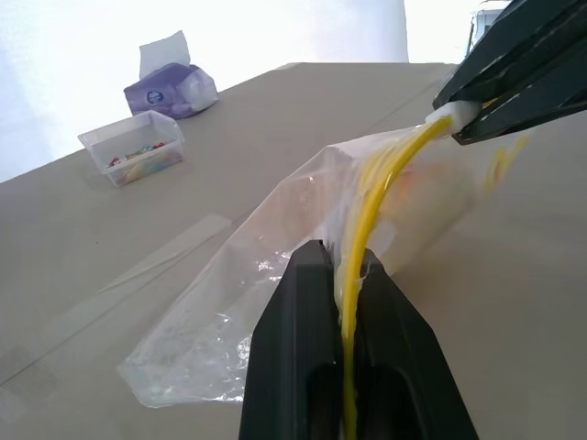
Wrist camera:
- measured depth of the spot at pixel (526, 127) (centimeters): 8.2
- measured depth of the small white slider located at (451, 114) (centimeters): 8.1
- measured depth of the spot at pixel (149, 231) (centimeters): 30.9
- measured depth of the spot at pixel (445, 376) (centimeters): 5.9
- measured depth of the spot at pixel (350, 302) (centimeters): 6.6
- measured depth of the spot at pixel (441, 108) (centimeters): 8.3
